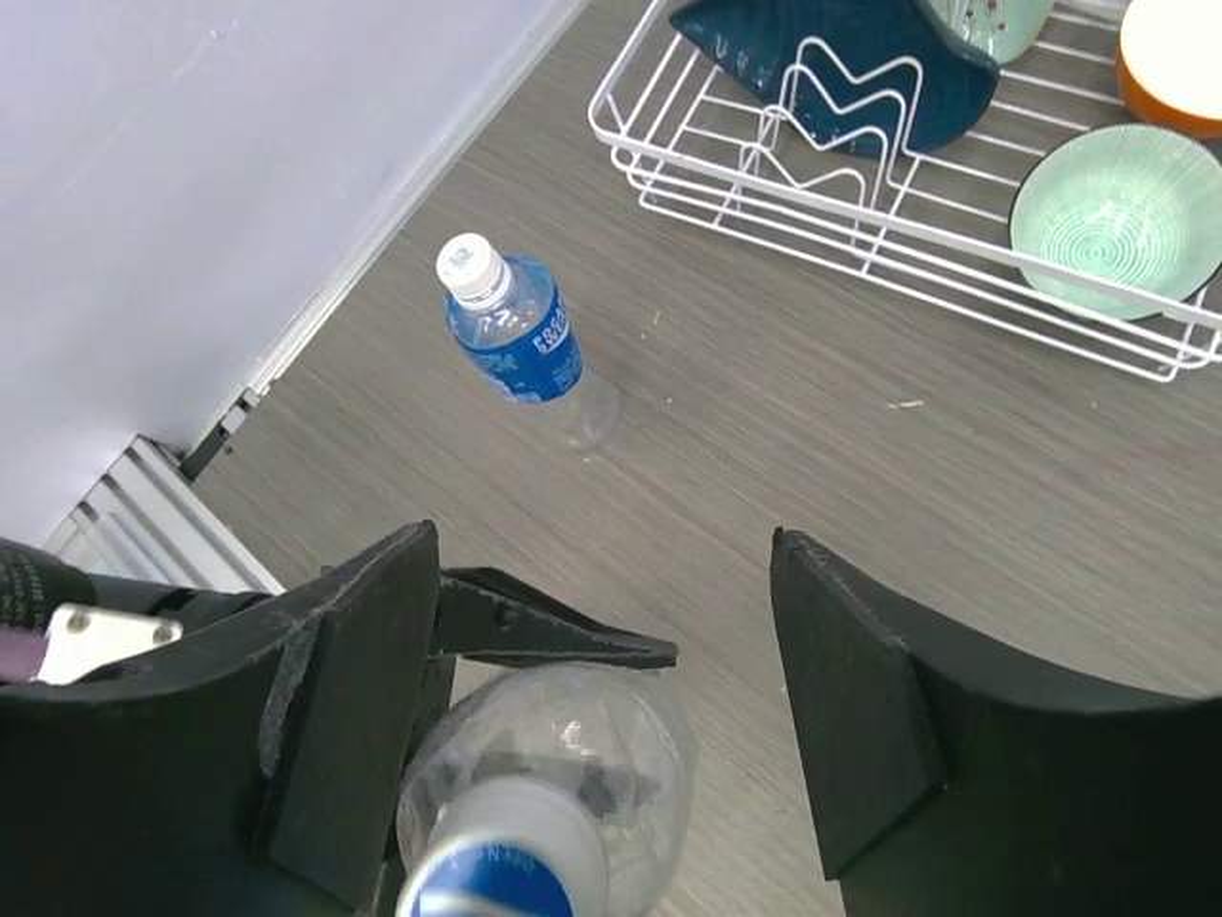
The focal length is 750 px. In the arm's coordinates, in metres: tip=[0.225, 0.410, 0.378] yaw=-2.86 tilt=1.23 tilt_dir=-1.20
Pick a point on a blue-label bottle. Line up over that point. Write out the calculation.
Blue-label bottle: pixel (518, 342)
Going straight down, the gripper lands at: (752, 671)
Gap right in the picture ~ -0.095 m
Gap up in the picture ~ 0.151 m
Picture right, in the arm's axes = (cos(yaw), sin(yaw)) = (cos(-2.86), sin(-2.86)) = (-0.961, -0.278)
Picture up, in the arm's axes = (-sin(yaw), cos(yaw)) = (0.278, -0.961)
Move = gap right * picture right + gap up * picture up = -0.095 * (-0.961, -0.278) + 0.151 * (0.278, -0.961) = (0.133, -0.119) m
Goal = tip + move = (0.225, 0.410) + (0.133, -0.119) = (0.358, 0.291) m
Distance to move = sqrt(0.133**2 + (-0.119)**2) = 0.178 m
Lined up before the move (within 0.02 m)? 0.178 >= 0.02, so no
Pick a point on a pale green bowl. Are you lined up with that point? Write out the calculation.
Pale green bowl: pixel (1117, 201)
Going straight down, the gripper lands at: (752, 671)
Gap right in the picture ~ 0.233 m
Gap up in the picture ~ 0.255 m
Picture right, in the arm's axes = (cos(yaw), sin(yaw)) = (cos(-2.86), sin(-2.86)) = (-0.961, -0.278)
Picture up, in the arm's axes = (-sin(yaw), cos(yaw)) = (0.278, -0.961)
Move = gap right * picture right + gap up * picture up = 0.233 * (-0.961, -0.278) + 0.255 * (0.278, -0.961) = (-0.153, -0.310) m
Goal = tip + move = (0.225, 0.410) + (-0.153, -0.310) = (0.072, 0.100) m
Distance to move = sqrt((-0.153)**2 + (-0.310)**2) = 0.346 m
Lined up (within 0.02 m)? 0.346 >= 0.02, so no
